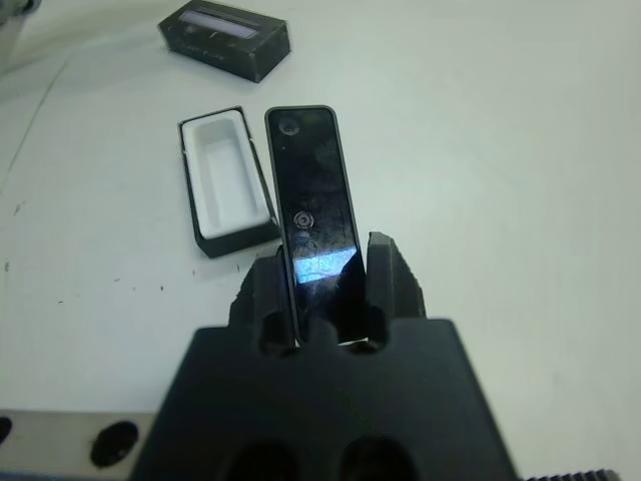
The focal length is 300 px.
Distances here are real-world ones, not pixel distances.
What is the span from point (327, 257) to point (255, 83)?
0.23 meters

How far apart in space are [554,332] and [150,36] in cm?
44.1

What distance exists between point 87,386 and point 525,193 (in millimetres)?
297

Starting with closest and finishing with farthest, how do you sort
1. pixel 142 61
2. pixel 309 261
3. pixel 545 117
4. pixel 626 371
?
pixel 309 261 < pixel 626 371 < pixel 545 117 < pixel 142 61

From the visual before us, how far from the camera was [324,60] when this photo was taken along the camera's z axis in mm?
274

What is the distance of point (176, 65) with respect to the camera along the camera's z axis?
0.28m

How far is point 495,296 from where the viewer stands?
0.578 feet

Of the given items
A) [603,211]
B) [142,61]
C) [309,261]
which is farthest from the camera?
[142,61]

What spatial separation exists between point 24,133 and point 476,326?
39.2cm

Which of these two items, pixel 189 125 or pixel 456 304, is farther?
pixel 189 125

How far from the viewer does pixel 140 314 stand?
0.594 feet

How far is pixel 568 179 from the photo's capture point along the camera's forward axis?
20.8cm

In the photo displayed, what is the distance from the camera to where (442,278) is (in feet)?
0.60

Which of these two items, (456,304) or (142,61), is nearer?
(456,304)

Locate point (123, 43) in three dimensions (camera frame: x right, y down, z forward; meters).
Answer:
(-0.218, -0.225, 0.305)

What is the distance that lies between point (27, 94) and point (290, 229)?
1.188 feet

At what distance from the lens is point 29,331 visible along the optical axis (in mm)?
179

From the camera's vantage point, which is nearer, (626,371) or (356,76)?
(626,371)

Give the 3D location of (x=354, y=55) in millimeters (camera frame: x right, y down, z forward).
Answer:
(21, -187, 275)

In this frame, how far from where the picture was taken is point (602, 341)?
16.4cm

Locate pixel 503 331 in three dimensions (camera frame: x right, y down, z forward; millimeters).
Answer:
(98, 42, 168)

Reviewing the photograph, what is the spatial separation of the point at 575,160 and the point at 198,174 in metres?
0.27

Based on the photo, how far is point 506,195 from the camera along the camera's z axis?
0.671 feet
